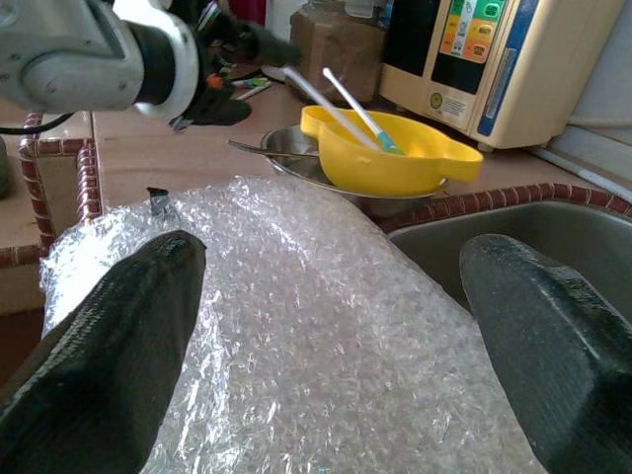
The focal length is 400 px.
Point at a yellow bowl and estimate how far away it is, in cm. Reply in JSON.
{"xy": [358, 168], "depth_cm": 28.8}
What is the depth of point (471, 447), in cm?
13.8
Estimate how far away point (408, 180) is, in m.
0.28
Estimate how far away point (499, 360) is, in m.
0.09
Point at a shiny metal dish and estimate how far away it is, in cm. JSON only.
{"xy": [283, 140], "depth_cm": 34.9}
